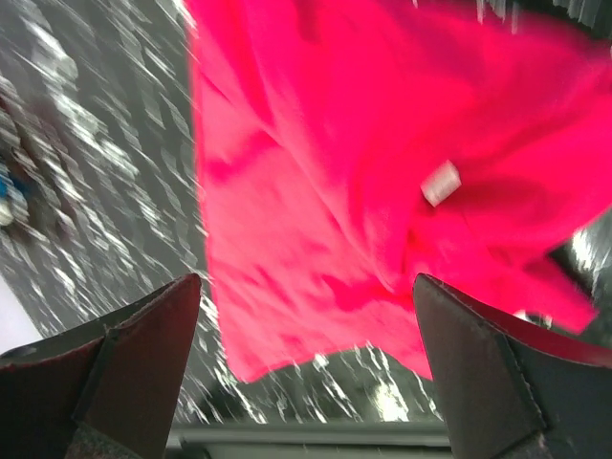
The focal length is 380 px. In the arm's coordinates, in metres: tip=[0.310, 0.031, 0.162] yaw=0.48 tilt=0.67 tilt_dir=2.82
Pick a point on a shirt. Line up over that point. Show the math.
Shirt: pixel (382, 143)
Spot straight below the gripper: (397, 197)
Gap right in the image: about -0.013 m
Gap up in the image: about 0.033 m
Image right, in the arm's axes = (cos(yaw), sin(yaw)) = (cos(0.48), sin(0.48)) = (0.887, 0.462)
Image up, in the arm's axes = (-sin(yaw), cos(yaw)) = (-0.462, 0.887)
Move = gap right * image right + gap up * image up = -0.013 * (0.887, 0.462) + 0.033 * (-0.462, 0.887) = (-0.027, 0.023) m
Target = tip + move = (0.310, 0.031) + (-0.027, 0.023) = (0.283, 0.054) m
Length of the move = sqrt((-0.027)^2 + 0.023^2) = 0.035 m
Already lined up (within 0.02 m)? 0.035 >= 0.02, so no
